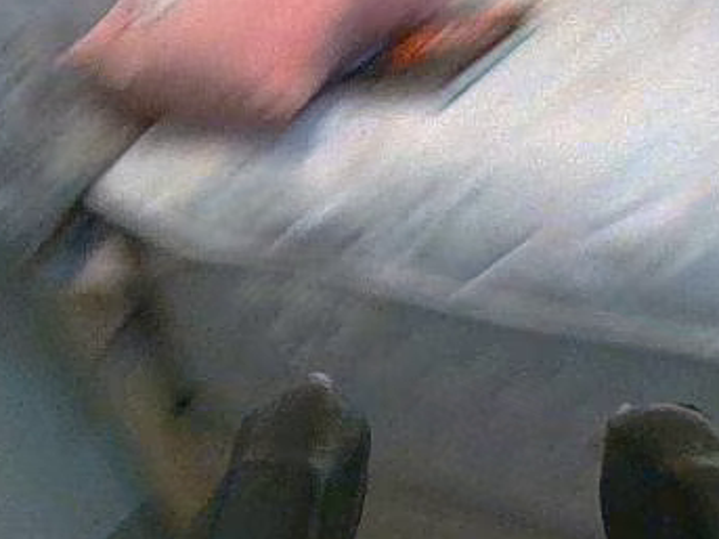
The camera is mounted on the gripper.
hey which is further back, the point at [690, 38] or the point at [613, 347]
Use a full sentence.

Between the point at [690, 38] and the point at [613, 347], the more distant from the lens is the point at [690, 38].

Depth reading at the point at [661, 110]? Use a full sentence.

The camera sees the point at [661, 110] at a depth of 23.3 inches.

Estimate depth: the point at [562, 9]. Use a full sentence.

The point at [562, 9] sits 33.9 inches from the camera.

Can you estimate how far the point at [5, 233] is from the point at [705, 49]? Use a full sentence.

The segment joining the point at [705, 49] and the point at [5, 233] has a length of 25.5 inches.

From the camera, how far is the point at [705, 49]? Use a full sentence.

The camera is separated from the point at [705, 49] by 26.2 inches.

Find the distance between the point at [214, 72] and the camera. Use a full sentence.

The camera sees the point at [214, 72] at a depth of 29.7 inches.

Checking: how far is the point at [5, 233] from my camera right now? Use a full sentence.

Measured from the camera, the point at [5, 233] is 33.2 inches away.

